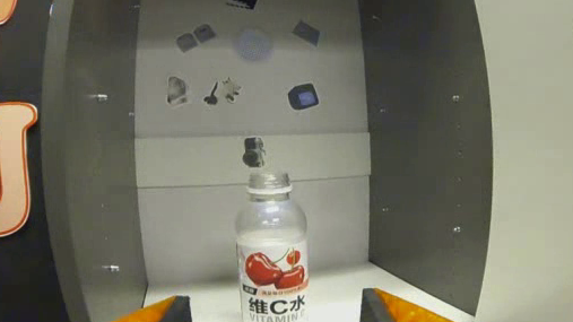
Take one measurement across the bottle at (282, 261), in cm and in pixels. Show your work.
Real span ≈ 6.0 cm
Edges: (239, 263), (308, 260)
Apparent span = √((308 − 239)² + (263 − 260)²) = 69 px
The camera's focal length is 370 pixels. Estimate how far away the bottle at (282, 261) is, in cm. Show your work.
Distance = focal length × real span / apparent span = 370 × 6.0 / 69 = 32.2 cm
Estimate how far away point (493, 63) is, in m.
0.302
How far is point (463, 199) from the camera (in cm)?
35.5
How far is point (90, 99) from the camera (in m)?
0.260
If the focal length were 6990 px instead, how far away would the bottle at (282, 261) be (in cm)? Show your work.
Distance = focal length × real span / apparent span = 6990 × 6.0 / 69 = 607.8 cm
